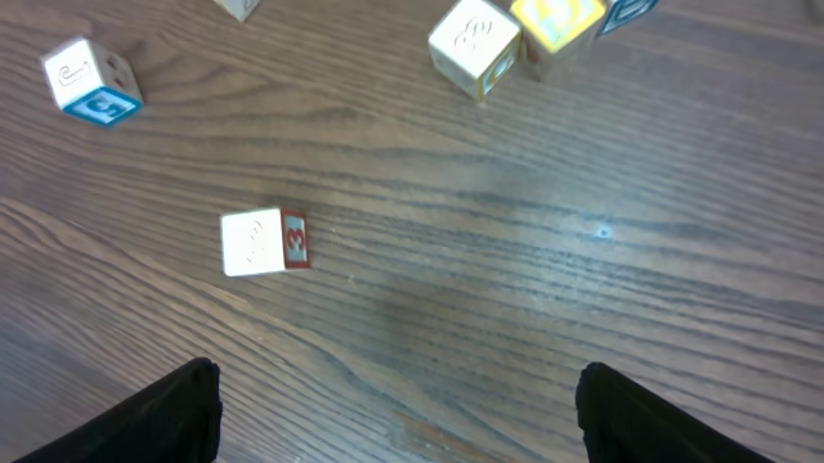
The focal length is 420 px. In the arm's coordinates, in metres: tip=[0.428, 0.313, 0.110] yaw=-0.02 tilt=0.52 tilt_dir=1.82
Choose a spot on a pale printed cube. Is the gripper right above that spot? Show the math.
Pale printed cube: at (262, 233)
Spot straight below the gripper: (444, 316)
Offset right in the picture ≈ -0.083 m
Offset up in the picture ≈ 0.040 m
Picture right, in the arm's axes = (cos(yaw), sin(yaw)) = (cos(-0.02), sin(-0.02)) = (1.000, -0.020)
Picture up, in the arm's axes = (-sin(yaw), cos(yaw)) = (0.020, 1.000)
Move = offset right × picture right + offset up × picture up = -0.083 × (1.000, -0.020) + 0.040 × (0.020, 1.000) = (-0.082, 0.042) m
New position = tip + move = (0.428, 0.313) + (-0.082, 0.042) = (0.346, 0.355) m
Distance to move = √((-0.082)² + 0.042²) = 0.092 m
Lined up (within 0.02 m)? 0.092 ≥ 0.02, so no
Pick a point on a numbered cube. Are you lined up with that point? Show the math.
Numbered cube: at (90, 76)
Spot straight below the gripper: (444, 316)
Offset right in the picture ≈ -0.186 m
Offset up in the picture ≈ 0.124 m
Picture right, in the arm's axes = (cos(yaw), sin(yaw)) = (cos(-0.02), sin(-0.02)) = (1.000, -0.020)
Picture up, in the arm's axes = (-sin(yaw), cos(yaw)) = (0.020, 1.000)
Move = offset right × picture right + offset up × picture up = -0.186 × (1.000, -0.020) + 0.124 × (0.020, 1.000) = (-0.184, 0.128) m
New position = tip + move = (0.428, 0.313) + (-0.184, 0.128) = (0.244, 0.441) m
Distance to move = √((-0.184)² + 0.128²) = 0.224 m
Lined up (within 0.02 m)? 0.224 ≥ 0.02, so no
